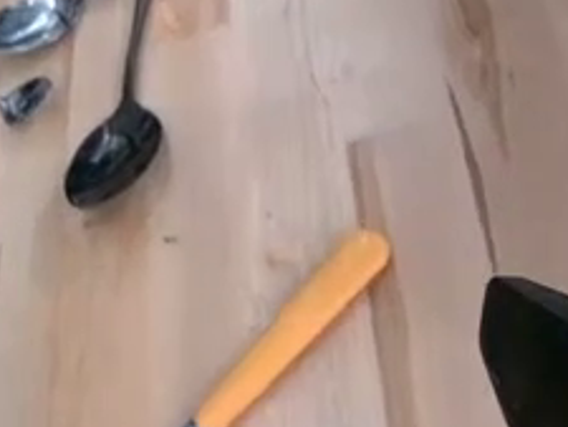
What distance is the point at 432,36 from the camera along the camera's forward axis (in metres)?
0.353

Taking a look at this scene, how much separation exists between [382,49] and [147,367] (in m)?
0.165

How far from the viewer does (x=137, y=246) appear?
1.146 feet

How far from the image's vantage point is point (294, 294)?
318mm

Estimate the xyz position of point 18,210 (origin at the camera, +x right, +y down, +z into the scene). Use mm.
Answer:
(-127, -1, 380)

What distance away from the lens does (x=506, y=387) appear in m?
0.109

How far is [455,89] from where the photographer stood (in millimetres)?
338

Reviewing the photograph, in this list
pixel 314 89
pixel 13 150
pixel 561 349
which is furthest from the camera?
pixel 13 150

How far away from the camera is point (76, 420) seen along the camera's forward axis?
1.051 feet

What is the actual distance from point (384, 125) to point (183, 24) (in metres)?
0.124

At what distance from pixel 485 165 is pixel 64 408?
0.189 m

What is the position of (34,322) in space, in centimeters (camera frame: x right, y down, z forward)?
(-10.9, 4.7, 34.8)

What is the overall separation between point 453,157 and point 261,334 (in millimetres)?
99

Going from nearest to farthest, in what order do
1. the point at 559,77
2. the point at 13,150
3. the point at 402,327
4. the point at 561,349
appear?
the point at 561,349
the point at 402,327
the point at 559,77
the point at 13,150

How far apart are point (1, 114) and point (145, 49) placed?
0.085m

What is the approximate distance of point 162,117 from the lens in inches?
14.91

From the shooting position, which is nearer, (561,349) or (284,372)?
(561,349)

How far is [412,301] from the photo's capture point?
11.94 inches

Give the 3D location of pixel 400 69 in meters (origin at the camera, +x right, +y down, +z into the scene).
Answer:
(0.046, -0.060, 0.350)

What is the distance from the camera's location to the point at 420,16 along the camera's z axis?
36.0 cm

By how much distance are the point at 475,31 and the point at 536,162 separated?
0.217 feet

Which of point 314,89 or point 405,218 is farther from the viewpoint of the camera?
point 314,89

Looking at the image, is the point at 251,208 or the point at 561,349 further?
the point at 251,208
